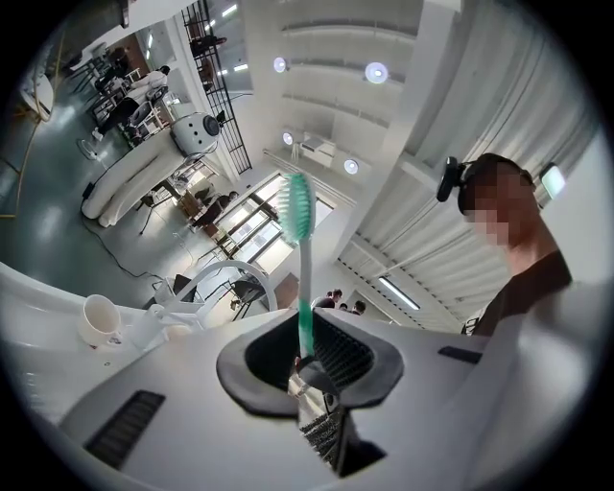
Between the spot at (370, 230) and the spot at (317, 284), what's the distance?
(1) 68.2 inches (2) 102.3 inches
(2)
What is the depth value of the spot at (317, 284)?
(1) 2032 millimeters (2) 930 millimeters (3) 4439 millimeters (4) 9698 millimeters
(3)
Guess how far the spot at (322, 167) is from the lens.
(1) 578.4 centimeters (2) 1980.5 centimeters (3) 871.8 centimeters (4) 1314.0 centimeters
(1)
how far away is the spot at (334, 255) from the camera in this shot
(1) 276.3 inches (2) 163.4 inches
(2)
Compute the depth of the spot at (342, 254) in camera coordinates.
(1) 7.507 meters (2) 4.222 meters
(2)
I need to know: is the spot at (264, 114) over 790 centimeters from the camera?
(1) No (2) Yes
(1)
